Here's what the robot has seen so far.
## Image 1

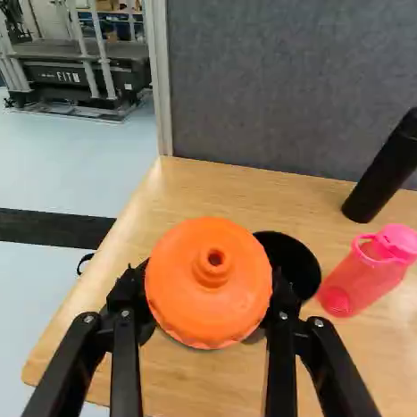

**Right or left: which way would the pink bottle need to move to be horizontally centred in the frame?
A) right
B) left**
B)

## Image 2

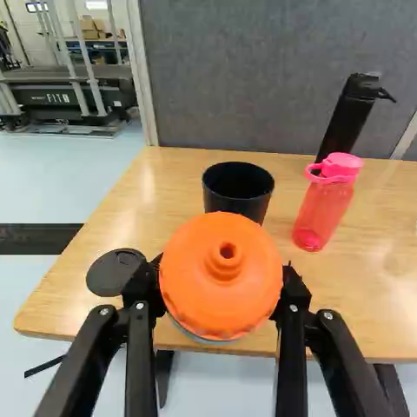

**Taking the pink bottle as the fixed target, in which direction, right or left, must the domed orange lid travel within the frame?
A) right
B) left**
A)

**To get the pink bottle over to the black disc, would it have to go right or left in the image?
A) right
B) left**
B)

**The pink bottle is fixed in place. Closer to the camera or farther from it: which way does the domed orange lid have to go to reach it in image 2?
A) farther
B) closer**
A)

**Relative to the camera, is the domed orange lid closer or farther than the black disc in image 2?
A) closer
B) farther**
A)

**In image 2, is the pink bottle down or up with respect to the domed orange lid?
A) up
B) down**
A)

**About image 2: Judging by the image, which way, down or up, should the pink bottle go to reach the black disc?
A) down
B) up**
A)

